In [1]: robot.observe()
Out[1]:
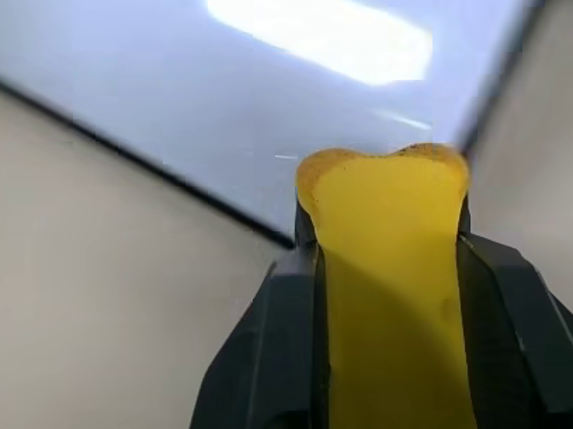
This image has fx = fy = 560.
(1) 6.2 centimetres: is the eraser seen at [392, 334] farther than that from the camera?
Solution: yes
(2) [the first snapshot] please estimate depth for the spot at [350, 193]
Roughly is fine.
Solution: 10 centimetres
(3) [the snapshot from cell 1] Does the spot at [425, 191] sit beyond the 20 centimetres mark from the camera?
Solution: no
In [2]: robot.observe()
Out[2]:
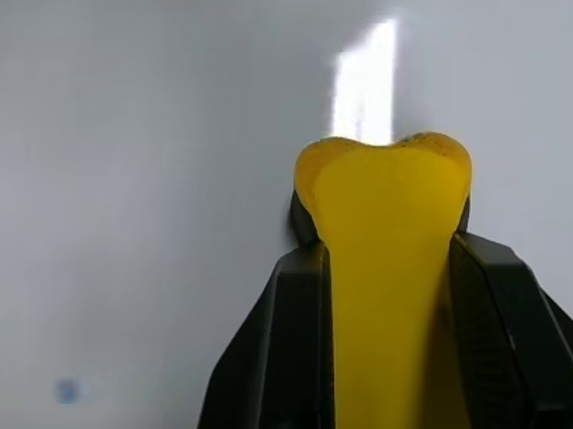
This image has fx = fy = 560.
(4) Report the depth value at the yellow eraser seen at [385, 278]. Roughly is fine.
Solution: 9 centimetres
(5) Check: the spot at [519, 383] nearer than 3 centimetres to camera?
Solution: no
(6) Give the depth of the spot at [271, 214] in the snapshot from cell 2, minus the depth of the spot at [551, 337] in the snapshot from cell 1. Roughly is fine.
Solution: 5 centimetres
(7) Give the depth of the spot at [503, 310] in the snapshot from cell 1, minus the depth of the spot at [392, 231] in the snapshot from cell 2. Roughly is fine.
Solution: -3 centimetres
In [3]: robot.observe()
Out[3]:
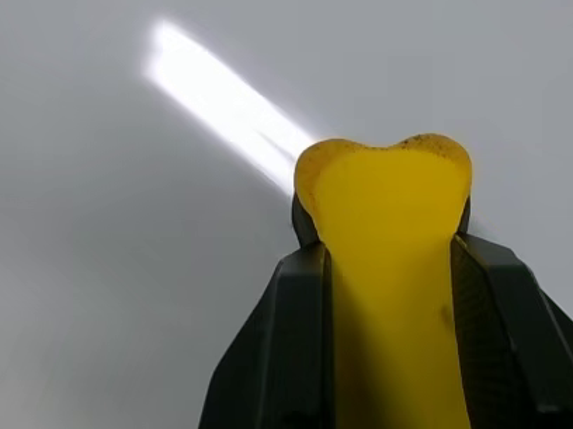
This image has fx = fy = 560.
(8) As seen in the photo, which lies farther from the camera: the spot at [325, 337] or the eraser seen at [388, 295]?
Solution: the eraser seen at [388, 295]
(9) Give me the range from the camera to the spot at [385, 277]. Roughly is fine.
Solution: 10 centimetres
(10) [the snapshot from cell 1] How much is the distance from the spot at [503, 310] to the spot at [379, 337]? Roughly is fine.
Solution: 3 centimetres
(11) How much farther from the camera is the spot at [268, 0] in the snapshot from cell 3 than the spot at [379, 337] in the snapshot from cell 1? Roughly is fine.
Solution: 7 centimetres
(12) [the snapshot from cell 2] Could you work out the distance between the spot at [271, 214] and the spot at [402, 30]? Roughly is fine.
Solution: 5 centimetres
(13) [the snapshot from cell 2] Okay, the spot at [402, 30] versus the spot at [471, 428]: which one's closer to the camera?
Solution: the spot at [471, 428]
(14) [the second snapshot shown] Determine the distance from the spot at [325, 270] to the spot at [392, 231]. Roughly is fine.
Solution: 2 centimetres
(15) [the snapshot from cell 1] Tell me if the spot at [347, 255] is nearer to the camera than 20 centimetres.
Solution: yes
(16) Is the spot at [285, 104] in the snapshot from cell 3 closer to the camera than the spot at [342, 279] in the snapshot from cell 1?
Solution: no
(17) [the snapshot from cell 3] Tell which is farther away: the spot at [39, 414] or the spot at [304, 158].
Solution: the spot at [39, 414]
